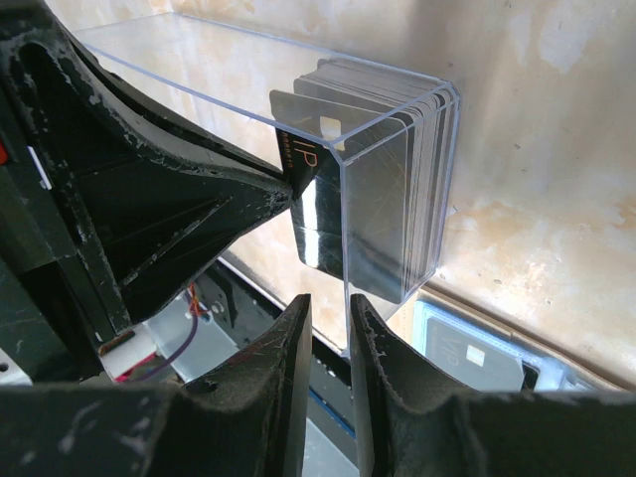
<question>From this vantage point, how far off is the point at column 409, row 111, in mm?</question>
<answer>Estimated at 136 mm.</answer>
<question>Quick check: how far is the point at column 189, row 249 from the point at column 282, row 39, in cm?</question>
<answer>Approximately 11.0 cm.</answer>
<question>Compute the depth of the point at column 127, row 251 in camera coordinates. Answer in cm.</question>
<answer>That's 12.9 cm.</answer>
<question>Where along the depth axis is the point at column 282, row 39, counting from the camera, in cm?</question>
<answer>About 19.9 cm from the camera.</answer>
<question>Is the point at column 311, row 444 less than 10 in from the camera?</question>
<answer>no</answer>
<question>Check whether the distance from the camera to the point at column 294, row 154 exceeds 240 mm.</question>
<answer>no</answer>
